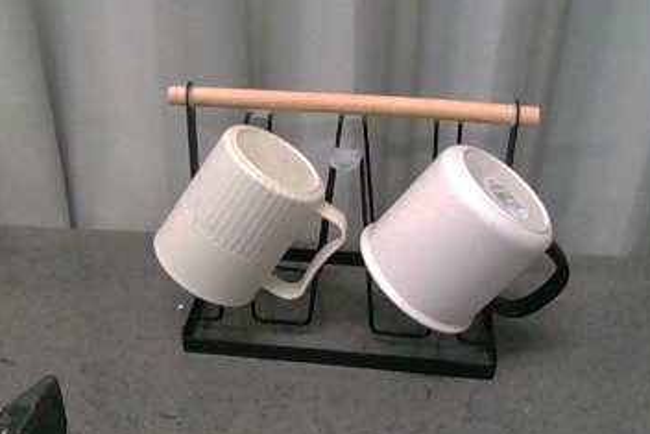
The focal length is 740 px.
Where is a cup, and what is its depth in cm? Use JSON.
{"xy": [257, 189], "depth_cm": 44.4}
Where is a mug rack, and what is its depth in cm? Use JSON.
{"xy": [342, 324], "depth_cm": 56.4}
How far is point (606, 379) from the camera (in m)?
0.516
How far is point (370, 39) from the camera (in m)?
0.592
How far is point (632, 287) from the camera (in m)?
0.619
